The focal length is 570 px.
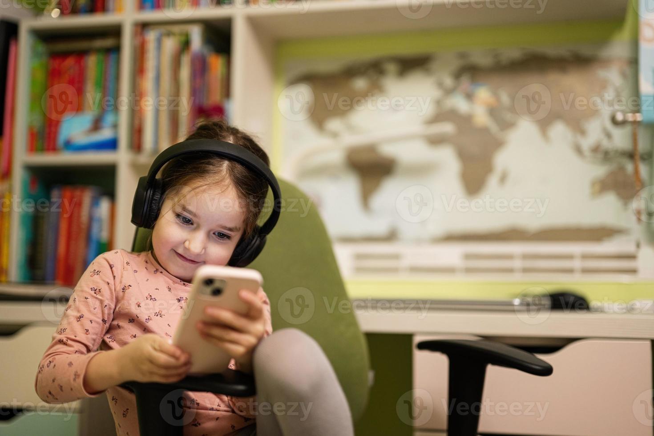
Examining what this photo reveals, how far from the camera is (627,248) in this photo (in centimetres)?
152

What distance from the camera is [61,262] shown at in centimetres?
164

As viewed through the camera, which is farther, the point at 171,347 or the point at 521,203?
the point at 521,203

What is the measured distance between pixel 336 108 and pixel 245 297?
1.24 metres

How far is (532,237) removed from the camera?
1580mm

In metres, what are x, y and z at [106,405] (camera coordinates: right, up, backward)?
(-0.39, -0.34, -1.02)

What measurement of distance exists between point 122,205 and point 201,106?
355 mm

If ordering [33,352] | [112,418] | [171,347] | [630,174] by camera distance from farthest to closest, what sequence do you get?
[630,174] > [33,352] > [112,418] > [171,347]

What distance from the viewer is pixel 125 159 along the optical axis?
160cm

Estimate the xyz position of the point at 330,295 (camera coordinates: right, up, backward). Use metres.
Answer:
(0.01, -0.15, -1.08)

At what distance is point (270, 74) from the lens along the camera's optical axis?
1.77 metres

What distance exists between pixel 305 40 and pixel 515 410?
1223 mm

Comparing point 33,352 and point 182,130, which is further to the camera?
point 182,130

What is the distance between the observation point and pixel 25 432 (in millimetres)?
1109

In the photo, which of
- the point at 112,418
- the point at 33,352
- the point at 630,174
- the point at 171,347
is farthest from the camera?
the point at 630,174

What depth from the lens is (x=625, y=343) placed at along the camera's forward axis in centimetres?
106

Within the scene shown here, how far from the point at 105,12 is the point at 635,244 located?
5.38ft

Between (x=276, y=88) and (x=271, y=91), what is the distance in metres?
0.02

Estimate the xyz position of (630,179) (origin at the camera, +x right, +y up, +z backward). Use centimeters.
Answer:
(81, 10, -153)

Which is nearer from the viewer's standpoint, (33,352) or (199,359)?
(199,359)

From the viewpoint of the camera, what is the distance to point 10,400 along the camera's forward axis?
1.15 meters

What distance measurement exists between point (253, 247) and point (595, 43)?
1.24 metres

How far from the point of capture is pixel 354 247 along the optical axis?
168 cm
